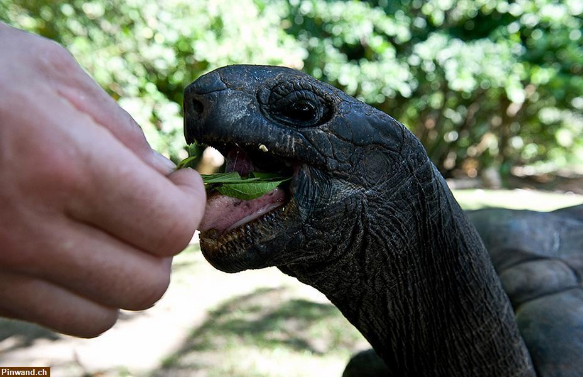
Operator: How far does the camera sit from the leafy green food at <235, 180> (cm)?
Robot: 33.7 centimetres.
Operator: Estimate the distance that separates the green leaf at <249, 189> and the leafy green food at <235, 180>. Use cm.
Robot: 0.9 centimetres.
